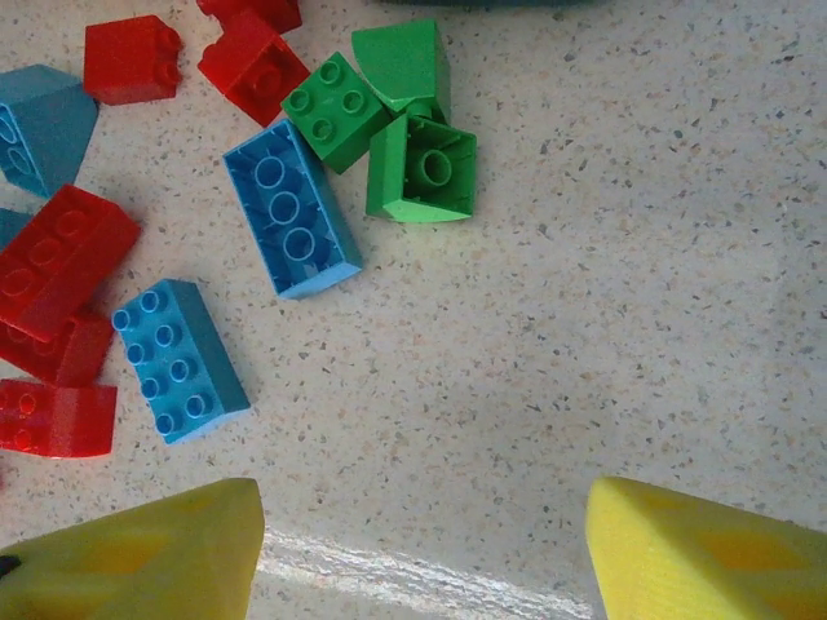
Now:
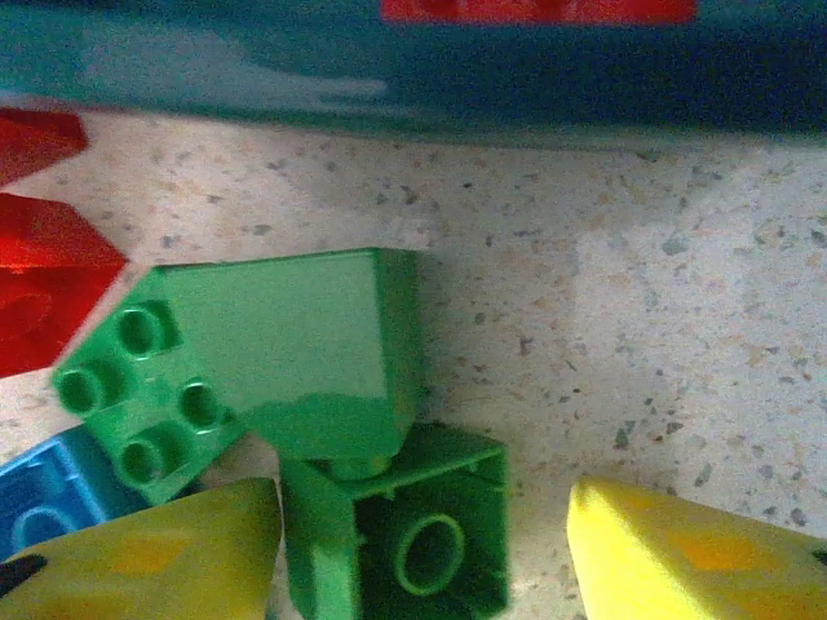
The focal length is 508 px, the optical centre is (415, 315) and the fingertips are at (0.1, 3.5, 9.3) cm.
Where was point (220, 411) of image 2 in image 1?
[360, 103]
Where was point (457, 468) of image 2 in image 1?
[450, 131]
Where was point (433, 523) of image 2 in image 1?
[436, 153]
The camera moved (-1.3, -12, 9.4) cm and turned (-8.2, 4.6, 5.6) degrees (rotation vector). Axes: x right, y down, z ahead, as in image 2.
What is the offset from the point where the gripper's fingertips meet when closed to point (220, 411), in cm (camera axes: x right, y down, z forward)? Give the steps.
In image 1: (360, 103)
Lens distortion: small
Without the rotation = (360, 103) rotated by (8.2, -4.6, -5.6) degrees = (286, 17)
Shift in y = 17 - 411 = -394 px
Pixels from centre = 17 - 315 = -298 px
Depth = (focal length · move down - pixels from centre · move ahead) / shift = (508 · (-12) - (-298) · 9.4) / (-394) = (-6096 - (-2801.2)) / (-394) = -3294.8 / (-394) = 8.4 cm
Right of the camera = (x - centre x) · depth / focal length = (220 - 415) · 8.4 / 508 = -3.2 cm
Down from the camera = (y - centre y) · depth / focal length = (411 - 315) · 8.4 / 508 = 1.6 cm
From the fingertips = (right, down, depth) - fingertips = (-3.2, 1.6, 8.4) - (0.1, 3.5, 9.3) = (-3.3, -1.9, -0.9) cm
Between the fingers? no
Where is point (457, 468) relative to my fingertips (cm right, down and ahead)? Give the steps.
In image 1: (450, 131)
Lens distortion: small
Without the rotation = (450, 131) rotated by (8.2, -4.6, -5.6) degrees = (387, 43)
Shift in y = 43 - 468 = -425 px
Pixels from centre = 43 - 315 = -272 px
Depth = (focal length · move down - pixels from centre · move ahead) / shift = (508 · (-12) - (-272) · 9.4) / (-425) = (-6096 - (-2556.8)) / (-425) = -3539.2 / (-425) = 8.3 cm
Right of the camera = (x - centre x) · depth / focal length = (457 - 415) · 8.3 / 508 = 0.7 cm
Down from the camera = (y - centre y) · depth / focal length = (468 - 315) · 8.3 / 508 = 2.5 cm
From the fingertips = (right, down, depth) - fingertips = (0.7, 2.5, 8.3) - (0.1, 3.5, 9.3) = (0.6, -1.0, -1.0) cm
Between the fingers? maybe
